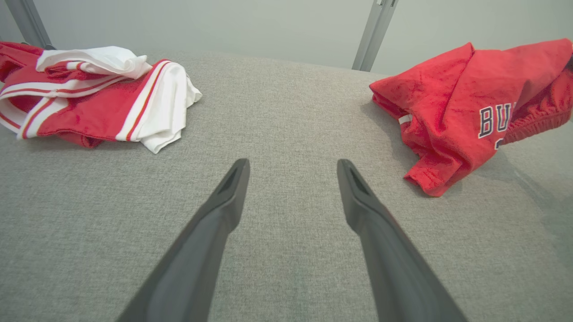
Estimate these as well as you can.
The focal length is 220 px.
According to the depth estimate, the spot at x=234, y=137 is 225 millimeters from the camera.
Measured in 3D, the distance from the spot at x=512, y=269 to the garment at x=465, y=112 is 141 millimeters.
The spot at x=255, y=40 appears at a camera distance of 670 millimeters.
